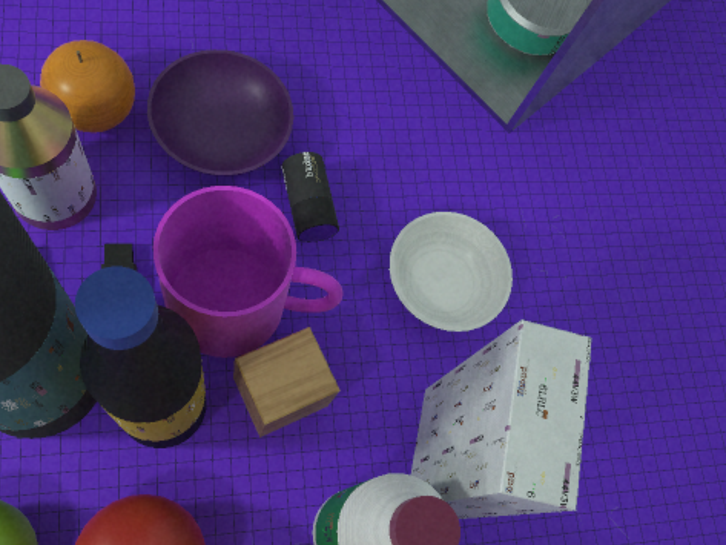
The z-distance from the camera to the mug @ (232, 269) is 53 cm.
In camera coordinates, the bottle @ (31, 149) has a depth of 43 cm.
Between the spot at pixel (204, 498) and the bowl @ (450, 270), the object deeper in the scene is the bowl @ (450, 270).
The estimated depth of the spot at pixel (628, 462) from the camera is 54 cm.
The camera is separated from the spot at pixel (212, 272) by 52 cm.
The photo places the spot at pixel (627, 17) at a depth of 60 cm.
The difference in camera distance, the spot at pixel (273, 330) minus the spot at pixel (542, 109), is -12 cm.
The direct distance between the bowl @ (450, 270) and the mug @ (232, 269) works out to 17 cm.
